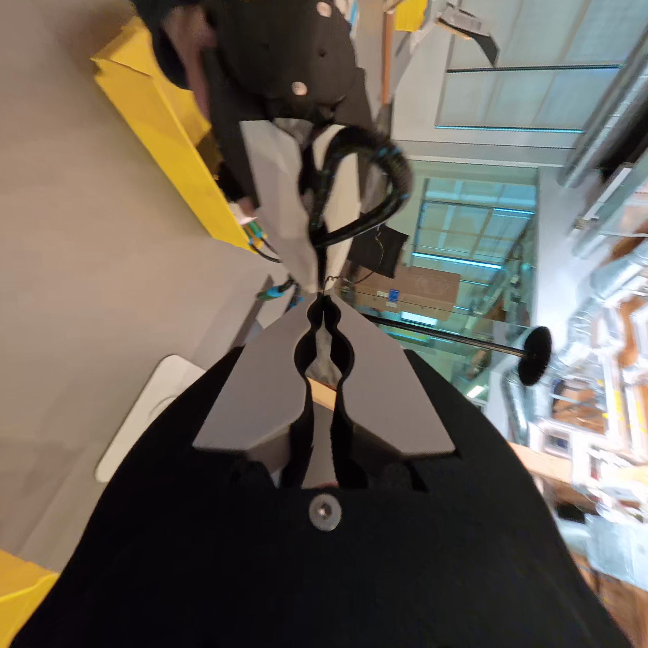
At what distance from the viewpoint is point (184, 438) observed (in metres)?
0.066

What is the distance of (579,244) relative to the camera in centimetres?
329.4

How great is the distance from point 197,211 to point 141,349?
0.256 metres

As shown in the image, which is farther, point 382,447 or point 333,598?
point 382,447

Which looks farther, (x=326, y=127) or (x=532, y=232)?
(x=532, y=232)

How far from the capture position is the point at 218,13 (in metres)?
0.124

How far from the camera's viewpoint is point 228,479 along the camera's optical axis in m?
0.059

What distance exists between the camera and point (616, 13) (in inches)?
120.01

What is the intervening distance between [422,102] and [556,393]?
468.6 centimetres

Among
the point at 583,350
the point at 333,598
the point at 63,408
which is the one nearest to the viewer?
the point at 333,598

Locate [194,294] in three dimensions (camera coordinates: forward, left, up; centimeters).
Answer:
(54.5, 25.7, 5.8)

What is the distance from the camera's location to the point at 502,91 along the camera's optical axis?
3.895 metres

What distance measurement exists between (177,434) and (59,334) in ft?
1.346

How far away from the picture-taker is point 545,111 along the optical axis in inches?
154.21

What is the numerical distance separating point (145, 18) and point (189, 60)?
0.185ft

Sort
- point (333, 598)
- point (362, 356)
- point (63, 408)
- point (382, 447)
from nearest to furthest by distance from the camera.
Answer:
point (333, 598) < point (382, 447) < point (362, 356) < point (63, 408)

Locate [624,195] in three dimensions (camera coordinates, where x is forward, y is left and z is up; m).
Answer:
(2.673, -2.924, 1.245)

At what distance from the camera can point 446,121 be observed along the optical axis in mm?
4417

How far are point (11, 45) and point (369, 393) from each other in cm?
45.2

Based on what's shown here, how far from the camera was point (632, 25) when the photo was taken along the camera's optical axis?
3.076 m

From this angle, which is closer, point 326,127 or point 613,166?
point 326,127

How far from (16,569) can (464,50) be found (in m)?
5.642

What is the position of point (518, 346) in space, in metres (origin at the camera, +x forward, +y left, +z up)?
(3.359, -2.378, -0.273)
